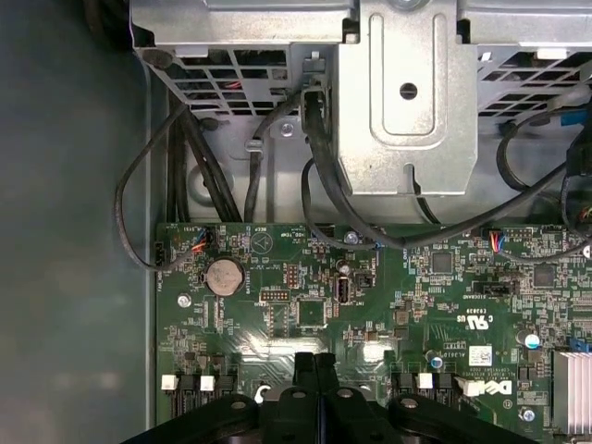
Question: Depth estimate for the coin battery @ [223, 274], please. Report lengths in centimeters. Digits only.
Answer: 20.2

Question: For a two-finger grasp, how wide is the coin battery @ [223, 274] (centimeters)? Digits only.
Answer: 2.2

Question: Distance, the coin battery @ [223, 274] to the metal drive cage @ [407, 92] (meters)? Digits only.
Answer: 0.131

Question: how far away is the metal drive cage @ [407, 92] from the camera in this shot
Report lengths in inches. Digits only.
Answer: 5.0

